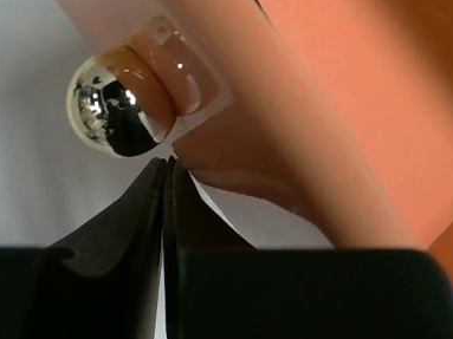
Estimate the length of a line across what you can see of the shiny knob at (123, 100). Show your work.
True size ≈ 2.3 cm
Edges: (79, 135), (155, 76)
Size in the image = √((155 − 79)² + (135 − 76)²) = 96 px
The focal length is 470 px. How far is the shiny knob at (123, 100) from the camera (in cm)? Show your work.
Distance = focal length × true size / size in the image = 470 × 2.3 / 96 = 11.3 cm
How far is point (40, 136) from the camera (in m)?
0.290
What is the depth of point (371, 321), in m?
0.031
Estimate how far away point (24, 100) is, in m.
0.290
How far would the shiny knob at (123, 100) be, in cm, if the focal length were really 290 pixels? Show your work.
Distance = focal length × true size / size in the image = 290 × 2.3 / 96 = 6.9 cm
